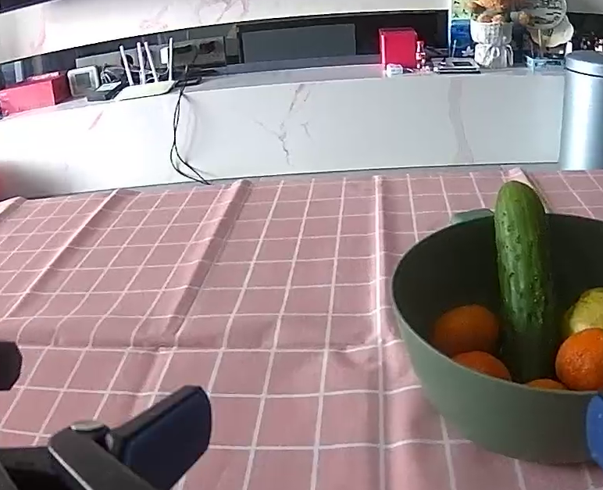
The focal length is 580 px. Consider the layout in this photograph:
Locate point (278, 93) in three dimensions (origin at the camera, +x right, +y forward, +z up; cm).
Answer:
(-8.2, 182.3, 47.9)

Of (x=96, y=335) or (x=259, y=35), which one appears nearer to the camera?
(x=96, y=335)

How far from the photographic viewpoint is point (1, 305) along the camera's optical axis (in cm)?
52.9

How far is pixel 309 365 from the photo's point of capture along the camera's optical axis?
1.322ft

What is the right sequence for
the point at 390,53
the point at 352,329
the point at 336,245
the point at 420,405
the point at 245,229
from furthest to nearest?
1. the point at 390,53
2. the point at 245,229
3. the point at 336,245
4. the point at 352,329
5. the point at 420,405

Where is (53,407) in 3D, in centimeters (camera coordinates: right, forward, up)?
(-18.4, 38.7, -11.4)

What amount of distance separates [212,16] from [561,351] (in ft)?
6.371

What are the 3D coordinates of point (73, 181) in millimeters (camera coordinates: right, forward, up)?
(-831, 2002, 226)

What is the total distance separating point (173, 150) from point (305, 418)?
168.7 centimetres

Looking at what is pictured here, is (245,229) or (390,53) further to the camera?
(390,53)

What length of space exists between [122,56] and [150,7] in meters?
0.207

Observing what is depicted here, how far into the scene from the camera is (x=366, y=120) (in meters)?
1.840

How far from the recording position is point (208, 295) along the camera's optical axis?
19.76 inches

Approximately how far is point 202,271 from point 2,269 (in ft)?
0.832

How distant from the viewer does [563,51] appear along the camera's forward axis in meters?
1.797

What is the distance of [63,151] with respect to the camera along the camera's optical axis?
1.956 m

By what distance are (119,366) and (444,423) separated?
0.242 metres

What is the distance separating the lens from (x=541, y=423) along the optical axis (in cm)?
25.4

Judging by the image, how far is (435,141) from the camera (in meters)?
1.846

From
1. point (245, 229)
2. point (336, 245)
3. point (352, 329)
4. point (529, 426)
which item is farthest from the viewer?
point (245, 229)

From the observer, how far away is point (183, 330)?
0.452 metres

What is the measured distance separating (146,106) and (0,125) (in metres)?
0.607

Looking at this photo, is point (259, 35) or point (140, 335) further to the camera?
point (259, 35)
